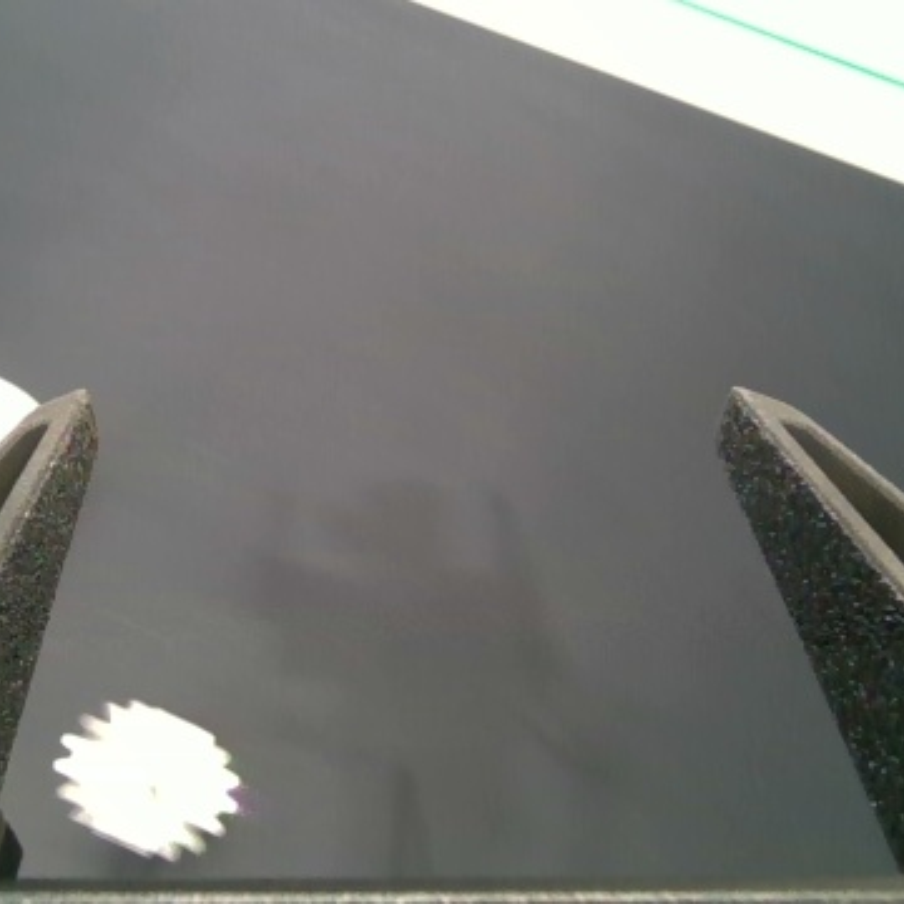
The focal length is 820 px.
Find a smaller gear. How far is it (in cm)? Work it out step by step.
Position in the image: (151, 782)
Opposite edges: (63, 738), (220, 817)
Span in the image = sqrt((220 - 63)^2 + (817 - 738)^2) = 176 px
True span ≈ 7.3 cm
Depth = focal length * true span / span in the image = 820 * 7.3 / 176 = 34.0 cm
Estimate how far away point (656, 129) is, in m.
0.57
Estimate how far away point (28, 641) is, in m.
0.10
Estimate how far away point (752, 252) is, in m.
0.53
